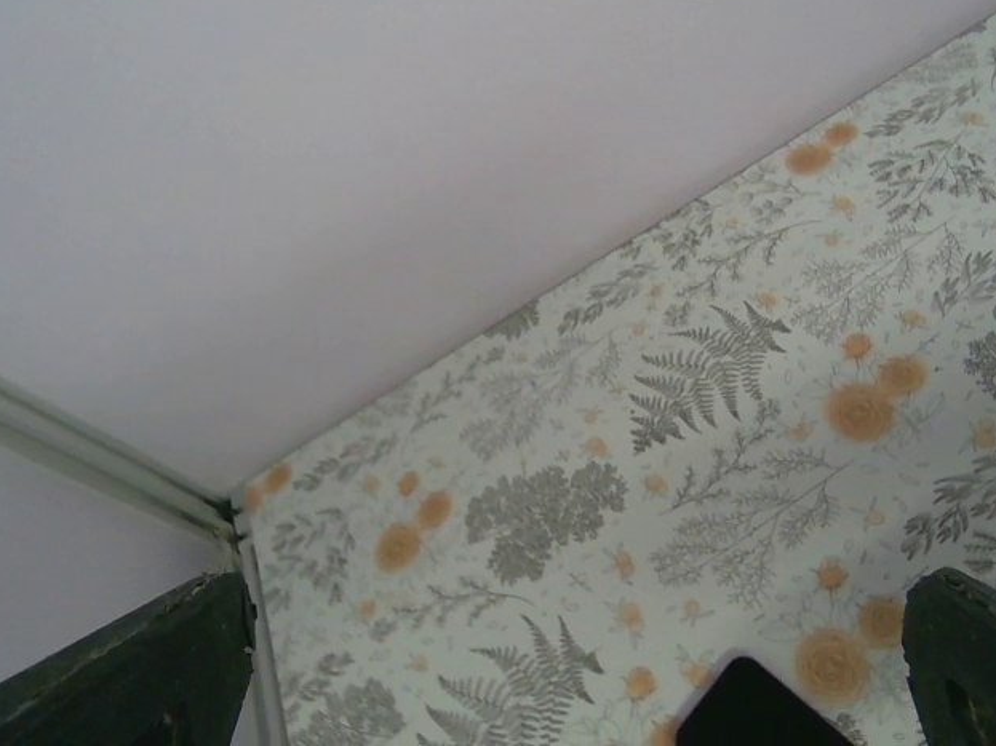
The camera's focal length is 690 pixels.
**Question:** To line the hand up with the black phone, how far left or right, and how far up or down? No need to be exact. Spell it out.
**Answer:** right four inches, down eleven inches

**Question:** what's the forward distance to the black phone from the fingertips along the tool axis
No need to be exact. Spell it out.
**Answer:** eight inches

